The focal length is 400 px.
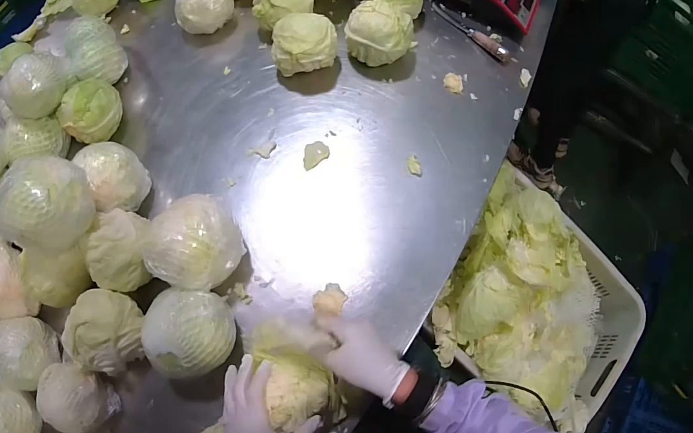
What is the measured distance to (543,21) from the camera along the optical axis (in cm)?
76.4

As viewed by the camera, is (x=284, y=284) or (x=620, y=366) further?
(x=620, y=366)

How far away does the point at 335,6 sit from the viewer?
764 millimetres

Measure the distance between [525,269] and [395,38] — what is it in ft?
1.637

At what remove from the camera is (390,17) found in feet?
2.028

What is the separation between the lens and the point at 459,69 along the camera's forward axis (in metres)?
0.713

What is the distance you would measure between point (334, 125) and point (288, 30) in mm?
182

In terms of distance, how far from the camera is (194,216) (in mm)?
485

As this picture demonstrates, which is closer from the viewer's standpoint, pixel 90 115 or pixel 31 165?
pixel 31 165

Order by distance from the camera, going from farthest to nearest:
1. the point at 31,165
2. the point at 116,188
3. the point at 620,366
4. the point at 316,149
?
the point at 620,366 > the point at 316,149 > the point at 116,188 > the point at 31,165

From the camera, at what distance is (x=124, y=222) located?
51.3 cm

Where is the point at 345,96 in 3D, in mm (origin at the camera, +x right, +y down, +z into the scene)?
(2, -214, 691)

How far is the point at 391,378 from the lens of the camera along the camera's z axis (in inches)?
15.77

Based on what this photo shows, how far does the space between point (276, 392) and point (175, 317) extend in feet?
0.503

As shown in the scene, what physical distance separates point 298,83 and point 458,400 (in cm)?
58.3

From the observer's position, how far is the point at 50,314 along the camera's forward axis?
569 mm

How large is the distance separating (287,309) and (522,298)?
490 millimetres

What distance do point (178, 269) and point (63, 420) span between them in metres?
0.301

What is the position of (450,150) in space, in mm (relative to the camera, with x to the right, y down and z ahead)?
(178, -110, 654)

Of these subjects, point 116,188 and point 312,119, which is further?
point 312,119

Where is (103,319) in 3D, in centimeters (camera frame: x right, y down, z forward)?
(-32.5, 14.1, 45.0)

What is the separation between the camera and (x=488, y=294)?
0.720m

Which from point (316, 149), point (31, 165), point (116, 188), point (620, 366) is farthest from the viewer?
point (620, 366)
